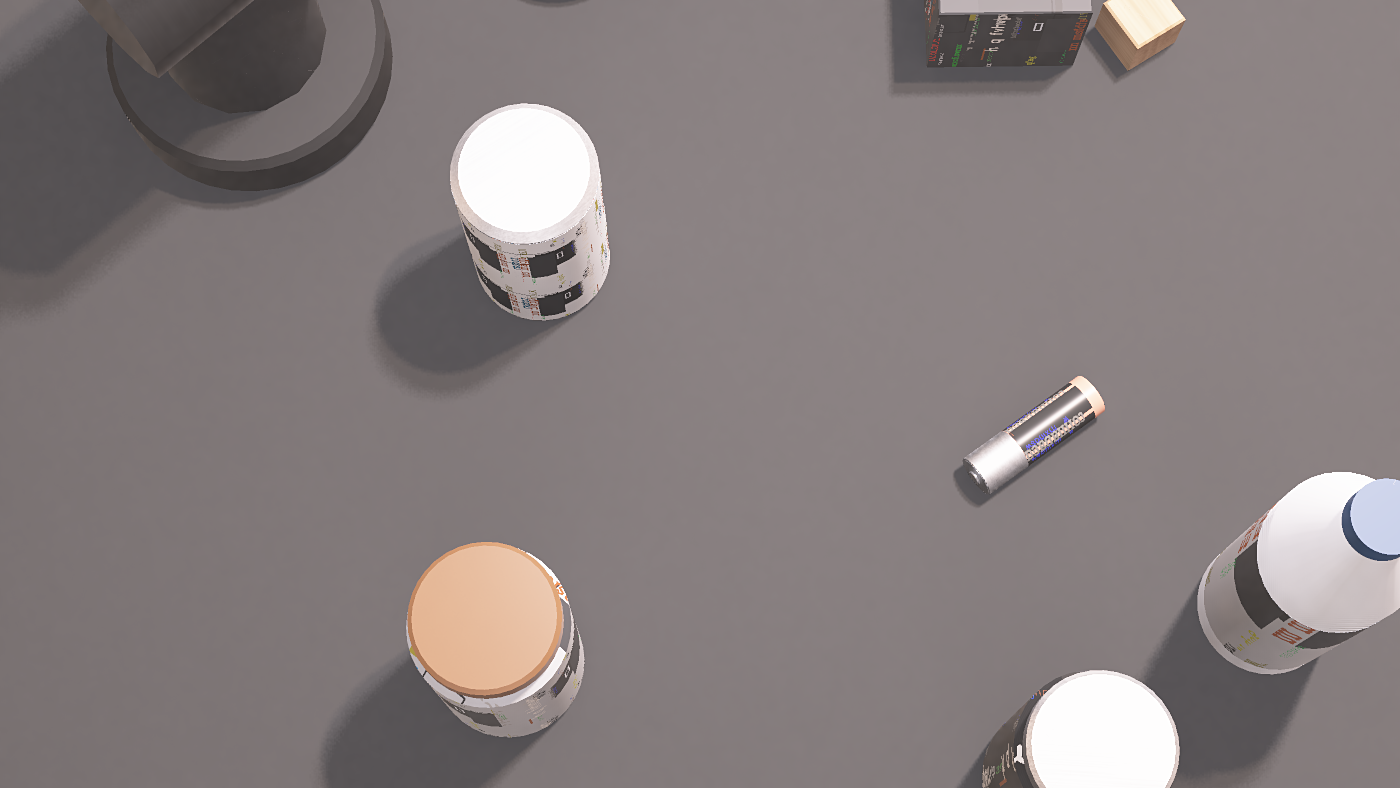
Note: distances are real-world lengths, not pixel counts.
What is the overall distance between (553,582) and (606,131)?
0.932 ft

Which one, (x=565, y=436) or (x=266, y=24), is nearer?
(x=266, y=24)

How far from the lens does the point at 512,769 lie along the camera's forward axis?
1.043 m

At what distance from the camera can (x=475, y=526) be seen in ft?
3.520

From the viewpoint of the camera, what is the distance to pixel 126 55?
1.100m

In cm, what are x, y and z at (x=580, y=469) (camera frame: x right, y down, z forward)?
(-5.7, 3.6, 108.0)

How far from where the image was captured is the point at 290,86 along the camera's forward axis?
42.69 inches

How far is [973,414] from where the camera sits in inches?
42.79

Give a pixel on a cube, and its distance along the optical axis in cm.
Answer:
[1138,28], 110.8 cm

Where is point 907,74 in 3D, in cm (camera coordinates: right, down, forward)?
(10.4, -16.1, 113.4)

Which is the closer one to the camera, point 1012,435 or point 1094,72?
point 1012,435

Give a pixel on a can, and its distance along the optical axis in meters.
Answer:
[532,210], 0.986 meters

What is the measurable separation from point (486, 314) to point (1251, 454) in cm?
37.6

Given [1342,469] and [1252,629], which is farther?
[1342,469]

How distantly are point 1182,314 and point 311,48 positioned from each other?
17.34 inches

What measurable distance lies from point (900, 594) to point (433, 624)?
0.805ft

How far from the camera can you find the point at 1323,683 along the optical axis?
3.452ft

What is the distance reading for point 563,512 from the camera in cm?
107.5

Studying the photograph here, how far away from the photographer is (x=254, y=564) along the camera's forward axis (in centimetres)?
106.8
